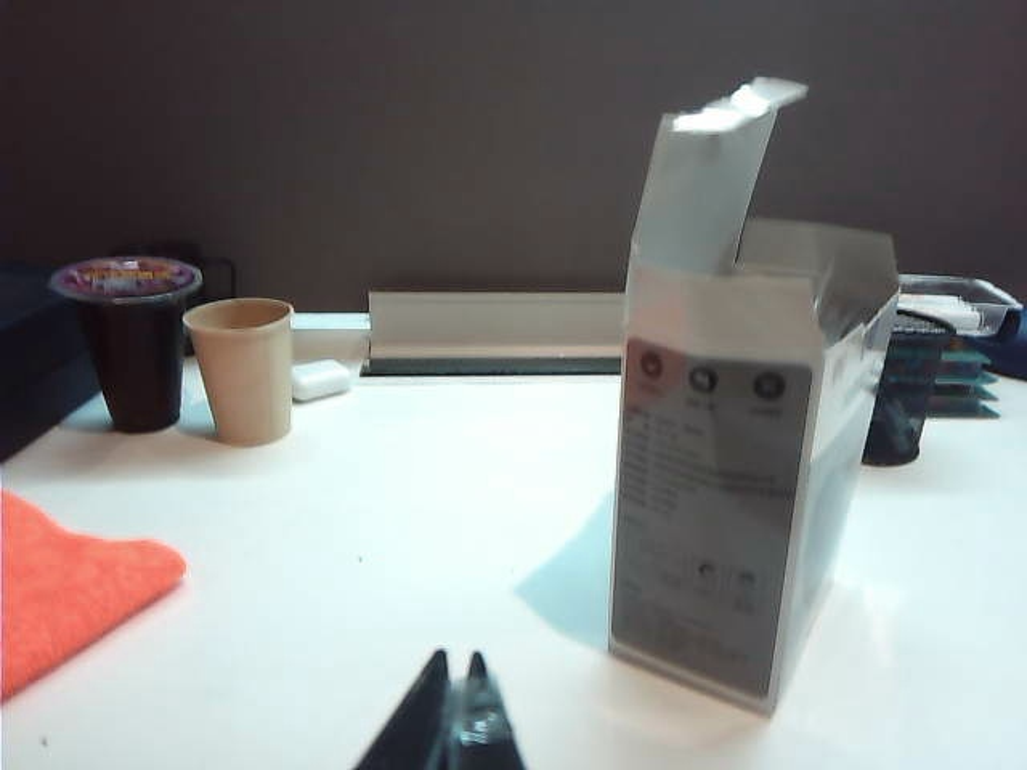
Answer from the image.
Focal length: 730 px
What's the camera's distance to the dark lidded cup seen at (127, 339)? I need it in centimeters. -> 50.5
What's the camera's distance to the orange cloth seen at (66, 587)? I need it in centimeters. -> 36.0
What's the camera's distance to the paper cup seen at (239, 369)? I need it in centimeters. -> 50.7
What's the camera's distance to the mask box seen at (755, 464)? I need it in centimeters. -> 28.0
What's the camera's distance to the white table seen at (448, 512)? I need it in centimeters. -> 46.1
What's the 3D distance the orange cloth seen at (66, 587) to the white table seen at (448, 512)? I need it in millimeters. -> 204
